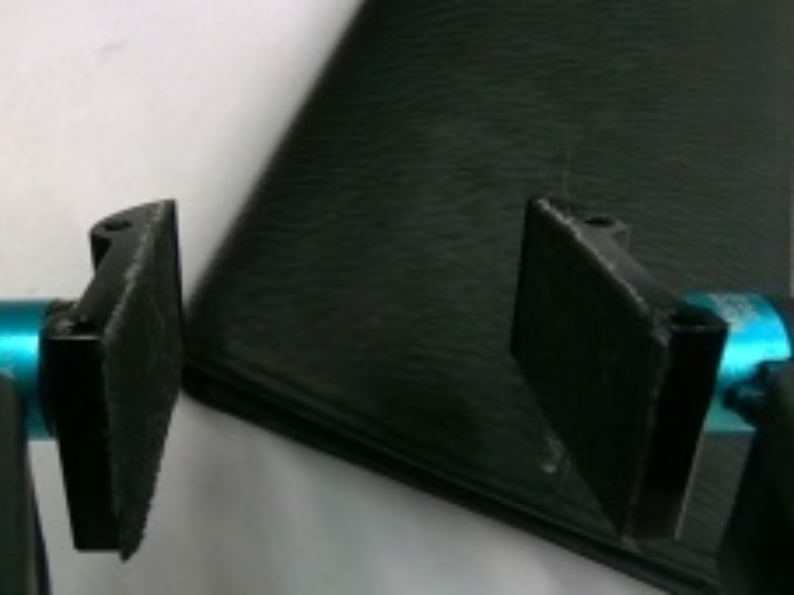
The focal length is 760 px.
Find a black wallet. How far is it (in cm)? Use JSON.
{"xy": [564, 54], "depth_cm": 18.1}
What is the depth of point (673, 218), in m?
0.155
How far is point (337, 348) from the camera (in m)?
0.130
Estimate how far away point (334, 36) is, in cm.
18.3
